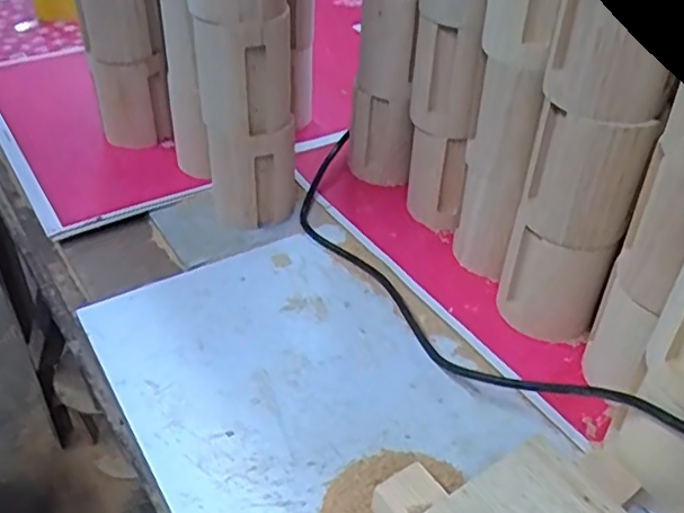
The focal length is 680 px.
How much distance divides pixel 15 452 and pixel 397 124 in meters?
1.00

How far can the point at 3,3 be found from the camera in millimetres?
1267

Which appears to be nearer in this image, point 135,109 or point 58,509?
point 135,109

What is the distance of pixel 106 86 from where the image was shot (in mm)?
753

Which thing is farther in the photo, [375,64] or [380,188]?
[380,188]

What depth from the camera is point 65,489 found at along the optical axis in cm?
120.3

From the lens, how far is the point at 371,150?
0.71m

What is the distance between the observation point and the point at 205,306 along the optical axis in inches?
22.66

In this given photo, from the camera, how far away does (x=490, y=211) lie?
57.9cm

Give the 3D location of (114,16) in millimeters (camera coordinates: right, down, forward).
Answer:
(-237, -250, 706)

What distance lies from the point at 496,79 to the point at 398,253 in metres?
0.19

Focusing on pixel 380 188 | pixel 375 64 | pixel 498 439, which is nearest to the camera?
pixel 498 439

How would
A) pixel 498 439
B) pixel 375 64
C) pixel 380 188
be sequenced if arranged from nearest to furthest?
1. pixel 498 439
2. pixel 375 64
3. pixel 380 188

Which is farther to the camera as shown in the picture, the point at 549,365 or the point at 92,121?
the point at 92,121

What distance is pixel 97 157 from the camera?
79.0cm

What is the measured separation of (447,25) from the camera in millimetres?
554

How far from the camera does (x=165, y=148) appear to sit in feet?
2.49

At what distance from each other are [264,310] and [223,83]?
205 millimetres

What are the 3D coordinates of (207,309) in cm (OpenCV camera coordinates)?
(-11.3, 4.5, 57.2)

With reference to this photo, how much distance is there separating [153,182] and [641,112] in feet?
1.57

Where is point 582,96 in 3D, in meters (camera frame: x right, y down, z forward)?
(0.153, -0.102, 0.429)

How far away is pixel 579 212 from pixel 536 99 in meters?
0.09

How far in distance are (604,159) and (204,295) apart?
33.8cm
